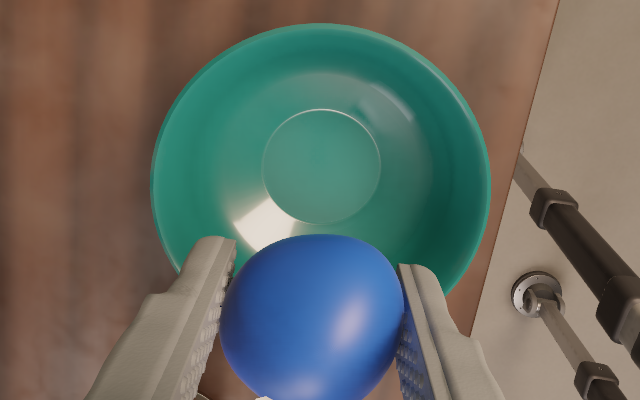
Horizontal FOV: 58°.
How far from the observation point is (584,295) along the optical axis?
1.157 m

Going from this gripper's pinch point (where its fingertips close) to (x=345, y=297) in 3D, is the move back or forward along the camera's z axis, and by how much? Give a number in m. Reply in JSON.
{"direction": "back", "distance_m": 0.040}

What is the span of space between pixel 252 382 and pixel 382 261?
0.041 metres

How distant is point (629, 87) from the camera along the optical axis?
40.41 inches

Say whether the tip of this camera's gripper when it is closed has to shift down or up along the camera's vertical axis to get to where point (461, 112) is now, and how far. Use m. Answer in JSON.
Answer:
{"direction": "up", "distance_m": 0.059}

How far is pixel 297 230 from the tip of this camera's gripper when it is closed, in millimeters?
148

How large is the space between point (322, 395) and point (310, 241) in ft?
0.117

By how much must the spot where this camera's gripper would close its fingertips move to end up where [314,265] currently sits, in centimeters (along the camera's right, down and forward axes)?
(0.1, -0.7, -3.5)

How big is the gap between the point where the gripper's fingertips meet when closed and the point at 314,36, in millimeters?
115

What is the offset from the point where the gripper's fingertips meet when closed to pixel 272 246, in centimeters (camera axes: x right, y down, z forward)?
(-1.0, -1.1, -2.1)

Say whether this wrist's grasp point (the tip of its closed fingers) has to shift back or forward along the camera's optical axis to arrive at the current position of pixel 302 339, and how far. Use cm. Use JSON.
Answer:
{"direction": "back", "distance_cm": 4.2}

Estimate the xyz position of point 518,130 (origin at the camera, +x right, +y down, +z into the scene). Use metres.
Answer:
(0.105, -0.037, 0.306)

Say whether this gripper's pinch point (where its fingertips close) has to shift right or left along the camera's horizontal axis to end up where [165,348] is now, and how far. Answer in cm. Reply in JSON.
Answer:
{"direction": "left", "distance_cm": 2.7}

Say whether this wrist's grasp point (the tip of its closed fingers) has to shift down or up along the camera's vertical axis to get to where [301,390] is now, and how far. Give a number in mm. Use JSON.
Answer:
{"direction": "down", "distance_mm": 19}

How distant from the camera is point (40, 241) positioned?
330mm

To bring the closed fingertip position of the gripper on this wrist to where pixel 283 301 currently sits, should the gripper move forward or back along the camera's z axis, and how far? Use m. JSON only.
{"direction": "back", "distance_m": 0.038}

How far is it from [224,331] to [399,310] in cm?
4.2

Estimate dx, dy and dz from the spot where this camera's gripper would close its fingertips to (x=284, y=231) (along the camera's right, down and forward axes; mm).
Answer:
(-17, -5, 146)

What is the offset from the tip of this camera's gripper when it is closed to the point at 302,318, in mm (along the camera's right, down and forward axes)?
(-2, 4, -41)

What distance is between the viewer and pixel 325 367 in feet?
0.408
